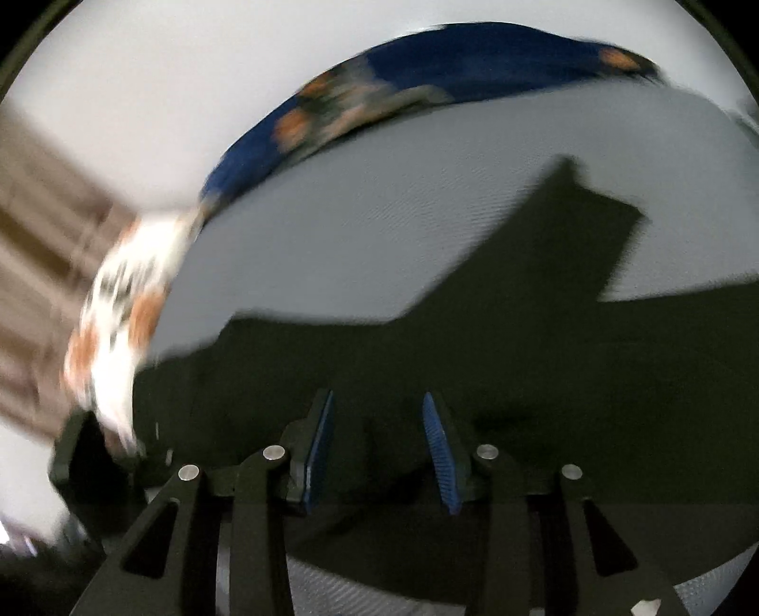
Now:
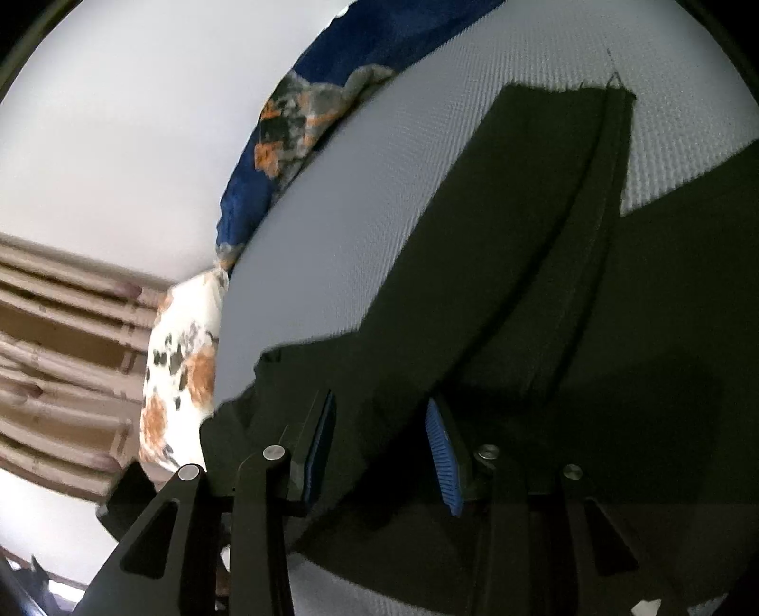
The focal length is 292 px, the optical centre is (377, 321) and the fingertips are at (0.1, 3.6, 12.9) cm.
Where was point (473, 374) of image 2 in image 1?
[477, 379]
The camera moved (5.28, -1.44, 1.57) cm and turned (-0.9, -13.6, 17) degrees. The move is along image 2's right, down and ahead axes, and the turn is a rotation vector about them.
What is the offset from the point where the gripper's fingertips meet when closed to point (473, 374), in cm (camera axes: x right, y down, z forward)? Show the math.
In image 1: (477, 379)
Lens distortion: small
With the camera's turn undone = (477, 379) rotated by (0.9, 13.6, -17) degrees = (576, 335)
Parallax in x = 576 - 473 = 103 px
Pixels from centre = 576 - 377 = 199 px
Depth = (focal length × move right - pixels from centre × move ahead) / parallax = (292 × 5.28 - 199 × 1.57) / 103 = (1541.76 - 312.43) / 103 = 1229.33 / 103 = 11.9 cm
Right of the camera ≈ 4.1 cm
Down from the camera ≈ 2.3 cm
From the fingertips = (right, down, depth) - fingertips = (4.1, 2.3, 11.9) - (0.1, 3.6, 12.9) = (4.0, -1.3, -1.0) cm
Between the fingers? maybe
